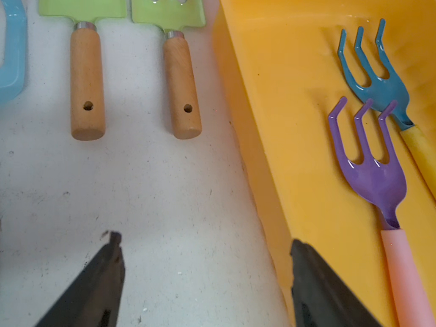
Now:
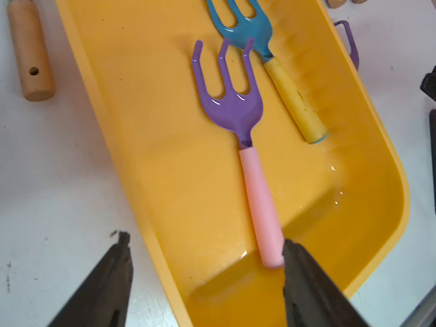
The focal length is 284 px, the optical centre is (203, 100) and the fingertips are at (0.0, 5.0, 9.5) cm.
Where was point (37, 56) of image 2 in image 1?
[190, 93]
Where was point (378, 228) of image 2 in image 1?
out of view
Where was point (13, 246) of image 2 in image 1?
[145, 298]
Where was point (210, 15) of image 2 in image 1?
[343, 72]
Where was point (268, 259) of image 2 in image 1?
out of view
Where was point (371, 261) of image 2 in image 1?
out of view
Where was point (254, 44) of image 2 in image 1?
[395, 108]
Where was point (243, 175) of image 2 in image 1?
[386, 262]
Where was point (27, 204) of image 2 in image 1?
[161, 249]
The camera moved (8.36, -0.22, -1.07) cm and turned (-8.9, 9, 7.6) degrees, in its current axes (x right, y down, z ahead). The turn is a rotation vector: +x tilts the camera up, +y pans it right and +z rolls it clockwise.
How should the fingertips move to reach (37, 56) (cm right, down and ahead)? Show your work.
In image 1: (190, 93)
Lens distortion: small
With the camera's turn undone = (190, 93) rotated by (8.9, -9, -7.6) degrees = (140, 53)
Shift in x = 140 - 37 = 103 px
Pixels from centre = 140 - 203 = -63 px
Depth = (focal length * move right - pixels from centre * move ahead) / shift = (284 * 8.36 - (-63) * (-1.07)) / 103 = (2374.24 - 67.41) / 103 = 2306.83 / 103 = 22.4 cm
Right of the camera: about -13.2 cm
Down from the camera: about -3.2 cm
Offset = (right, down, depth) - fingertips = (-13.2, -3.2, 22.4) - (0.0, 5.0, 9.5) = (-13.2, -8.2, 12.9) cm
Would closing now pinch that exact spot? no
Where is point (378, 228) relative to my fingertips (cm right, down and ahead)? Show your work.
In image 1: out of view, so can't triangulate
Depth by eye: about 26.7 cm
Right of the camera: about 16.5 cm
Down from the camera: about 11.3 cm
Offset = (right, down, depth) - fingertips = (16.5, 11.3, 26.7) - (0.0, 5.0, 9.5) = (16.5, 6.3, 17.2) cm
Would closing now pinch that exact spot? no
